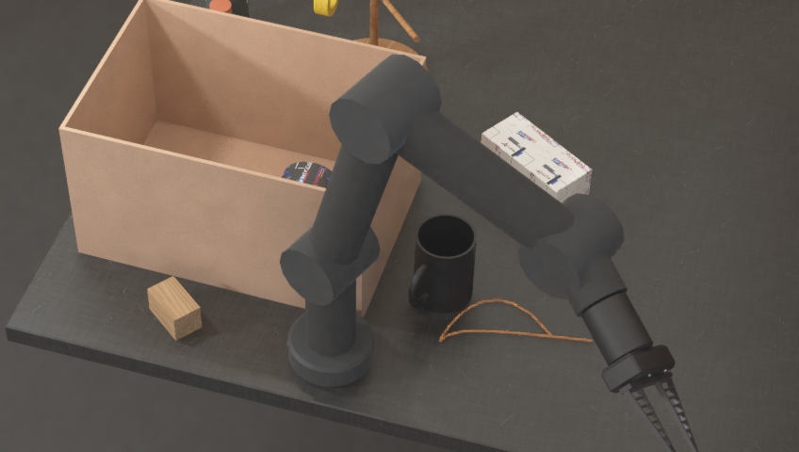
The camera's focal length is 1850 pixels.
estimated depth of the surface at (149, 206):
2.26 m
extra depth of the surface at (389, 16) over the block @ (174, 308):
0.44 m
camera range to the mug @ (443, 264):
2.25 m
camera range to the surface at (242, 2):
2.60 m
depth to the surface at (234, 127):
2.50 m
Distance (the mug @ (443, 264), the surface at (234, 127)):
0.41 m
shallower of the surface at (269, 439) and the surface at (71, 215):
the surface at (71, 215)
